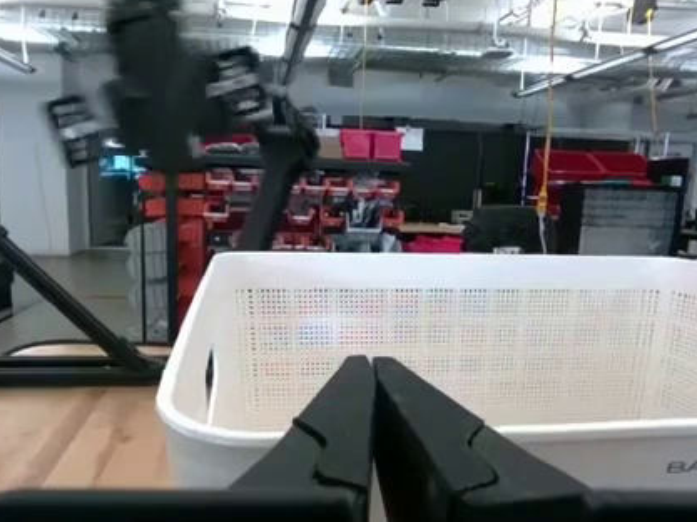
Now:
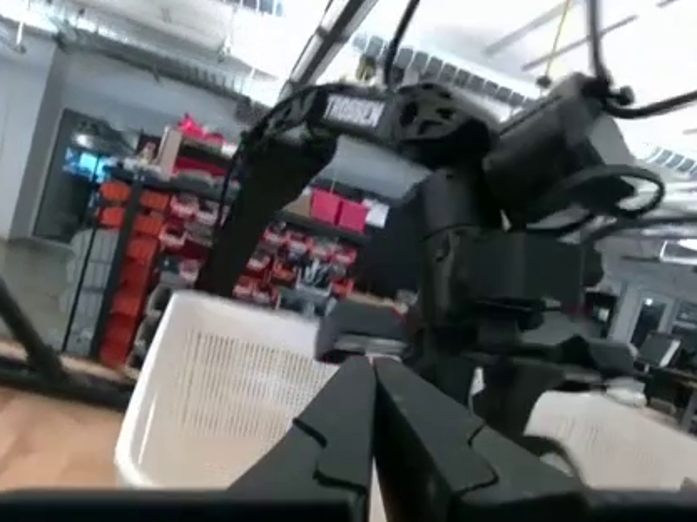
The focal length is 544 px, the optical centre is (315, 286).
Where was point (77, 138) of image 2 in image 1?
[106, 142]
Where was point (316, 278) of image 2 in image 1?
[365, 218]
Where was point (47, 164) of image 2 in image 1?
[85, 175]
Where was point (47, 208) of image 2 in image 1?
[97, 216]
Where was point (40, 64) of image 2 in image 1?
[52, 79]
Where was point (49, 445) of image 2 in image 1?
[145, 428]
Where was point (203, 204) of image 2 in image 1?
[237, 174]
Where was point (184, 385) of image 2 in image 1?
[248, 343]
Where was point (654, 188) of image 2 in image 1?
moved
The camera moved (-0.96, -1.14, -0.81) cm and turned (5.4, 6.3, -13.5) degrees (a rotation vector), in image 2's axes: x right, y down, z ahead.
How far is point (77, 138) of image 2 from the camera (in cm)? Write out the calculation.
Match in image 1: (106, 142)
Lens distortion: small
Corrected for the turn = (106, 142) rotated by (-5.4, -6.3, 13.5) degrees = (76, 138)
Disparity in x = 76 − 77 = -1 px, too small to triangulate
Estimated depth ≈ 448.9 cm
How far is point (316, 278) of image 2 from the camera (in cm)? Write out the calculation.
Match in image 1: (365, 218)
Lens distortion: small
Corrected for the turn = (365, 218) rotated by (-5.4, -6.3, 13.5) degrees = (314, 276)
Disparity in x = 314 − 316 = -2 px, too small to triangulate
Estimated depth ≈ 213.8 cm
